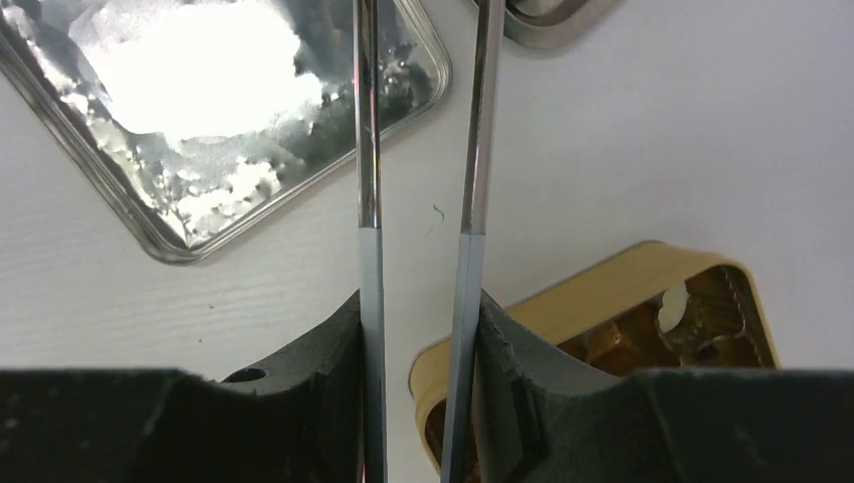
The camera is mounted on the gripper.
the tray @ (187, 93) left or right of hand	Left.
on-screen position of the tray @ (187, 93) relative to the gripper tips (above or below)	Above.
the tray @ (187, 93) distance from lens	8.6 inches.
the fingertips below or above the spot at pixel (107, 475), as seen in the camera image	Above.
